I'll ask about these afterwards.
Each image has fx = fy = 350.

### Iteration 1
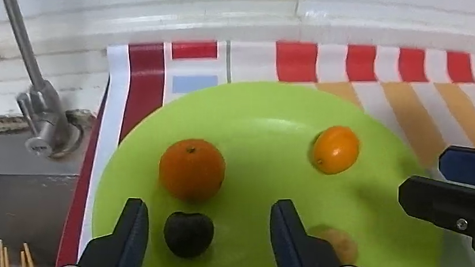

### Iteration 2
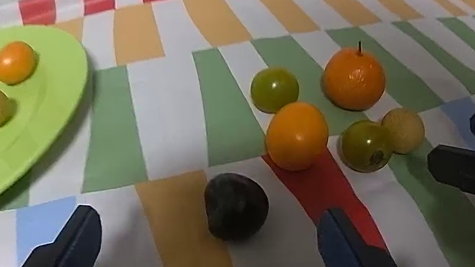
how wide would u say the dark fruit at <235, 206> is 0.028 m
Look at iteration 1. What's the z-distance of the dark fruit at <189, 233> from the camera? 0.187 m
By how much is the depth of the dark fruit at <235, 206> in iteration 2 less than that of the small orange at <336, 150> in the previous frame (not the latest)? 0.080 m
